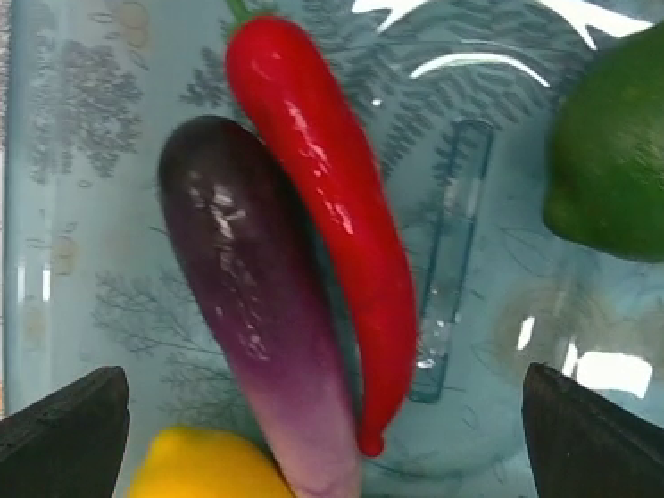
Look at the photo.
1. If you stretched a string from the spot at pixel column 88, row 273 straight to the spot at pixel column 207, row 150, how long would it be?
93 millimeters.
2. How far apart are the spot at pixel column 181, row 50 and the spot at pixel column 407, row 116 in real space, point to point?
87 millimeters.
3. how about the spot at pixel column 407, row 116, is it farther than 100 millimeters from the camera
Yes.
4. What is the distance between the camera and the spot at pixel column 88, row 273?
288 millimeters.
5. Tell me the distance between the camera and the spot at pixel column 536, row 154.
248 millimeters.
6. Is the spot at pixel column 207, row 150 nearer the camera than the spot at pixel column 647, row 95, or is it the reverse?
The spot at pixel column 647, row 95.
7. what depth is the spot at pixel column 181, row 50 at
263 millimeters.
